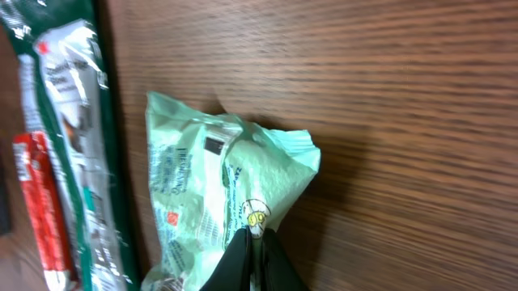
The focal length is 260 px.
Starting at the camera, which would the arm touch after the longer straight move, the barcode at 19,146 or the packet at 235,169? Format: JSON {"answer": "the barcode"}
Numbering them 1 and 2 from the right in this photo, which gets number 1, the packet at 235,169 or the barcode at 19,146? Format: JSON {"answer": "the packet"}
Tap the barcode at 19,146 on its side nearest the packet at 235,169. Does it scoot left or right as the camera sees it? Format: JSON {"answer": "left"}
